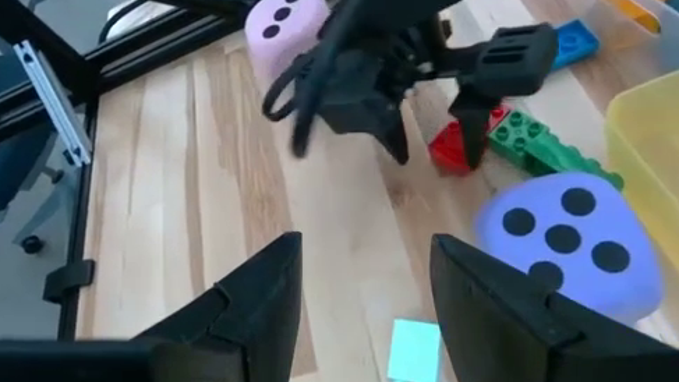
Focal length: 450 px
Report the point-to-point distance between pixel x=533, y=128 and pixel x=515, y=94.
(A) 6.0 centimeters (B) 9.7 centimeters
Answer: (B) 9.7 centimeters
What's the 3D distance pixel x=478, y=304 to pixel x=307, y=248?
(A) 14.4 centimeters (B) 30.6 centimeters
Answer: (B) 30.6 centimeters
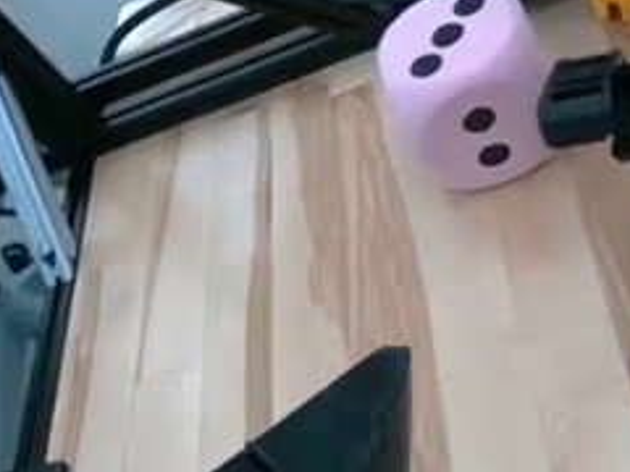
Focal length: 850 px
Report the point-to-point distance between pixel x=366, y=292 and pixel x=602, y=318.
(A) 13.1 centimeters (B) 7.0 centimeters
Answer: (A) 13.1 centimeters
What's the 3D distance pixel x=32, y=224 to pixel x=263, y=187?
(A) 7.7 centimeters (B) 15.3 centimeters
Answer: (B) 15.3 centimeters
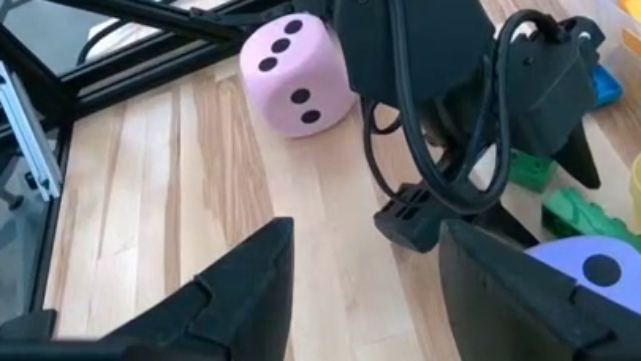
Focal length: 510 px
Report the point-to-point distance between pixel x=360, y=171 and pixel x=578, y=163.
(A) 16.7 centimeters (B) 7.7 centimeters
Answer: (A) 16.7 centimeters
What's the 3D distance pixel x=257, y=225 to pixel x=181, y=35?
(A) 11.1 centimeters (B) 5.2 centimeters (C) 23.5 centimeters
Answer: (C) 23.5 centimeters
